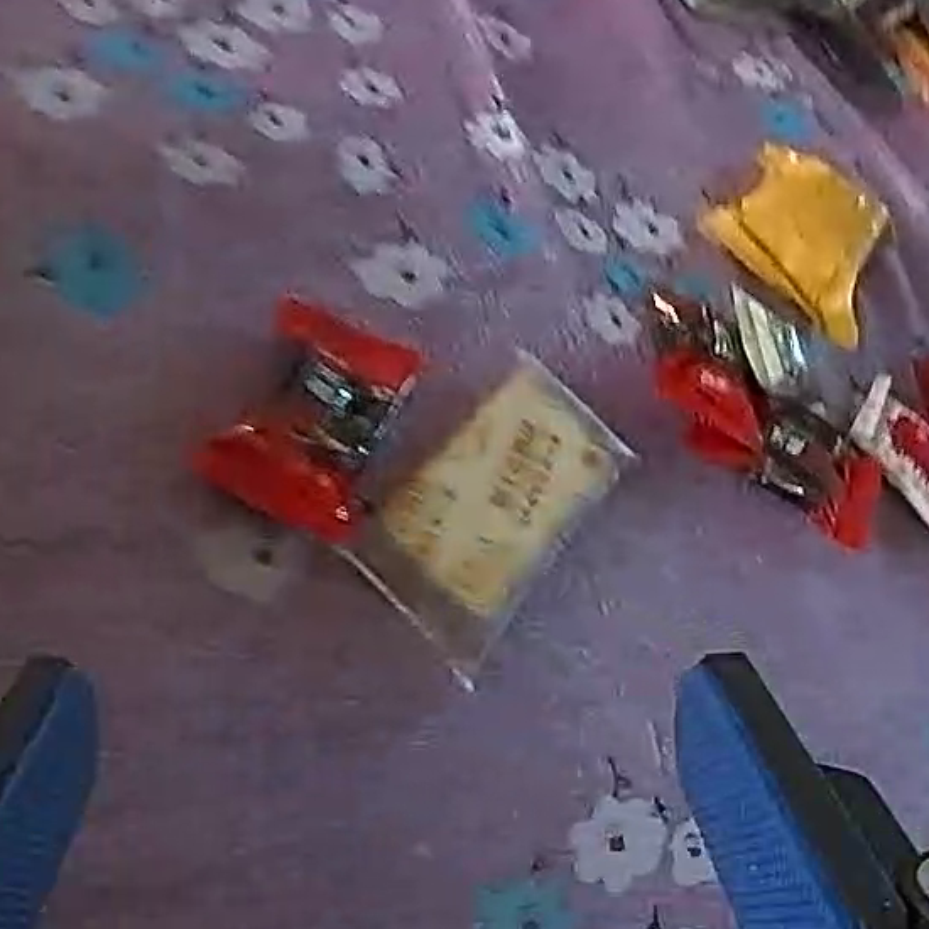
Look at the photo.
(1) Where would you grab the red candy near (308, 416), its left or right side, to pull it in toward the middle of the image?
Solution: right
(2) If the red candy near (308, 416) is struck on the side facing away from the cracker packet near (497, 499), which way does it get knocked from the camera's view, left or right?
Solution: right
